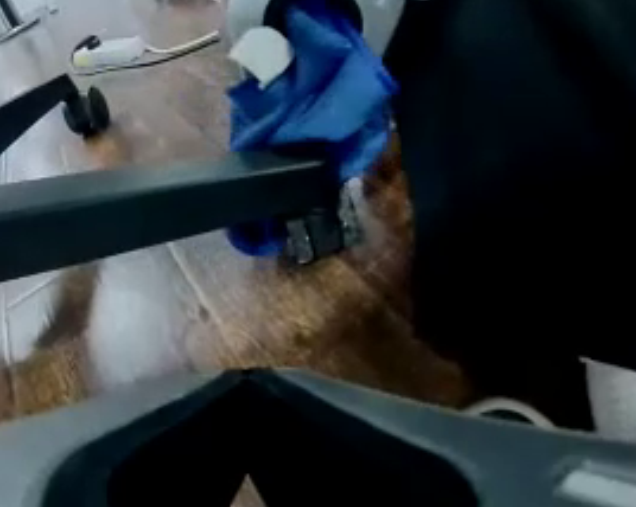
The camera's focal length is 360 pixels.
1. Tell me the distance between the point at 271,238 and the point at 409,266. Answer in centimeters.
~10.0 centimeters
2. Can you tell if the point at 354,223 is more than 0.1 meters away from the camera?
Yes
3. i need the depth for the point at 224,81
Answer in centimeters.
About 43.5 centimeters.
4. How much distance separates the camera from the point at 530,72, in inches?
About 6.2 inches.
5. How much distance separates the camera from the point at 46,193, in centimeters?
Its depth is about 14.2 centimeters.
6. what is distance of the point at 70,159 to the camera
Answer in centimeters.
About 37.8 centimeters.
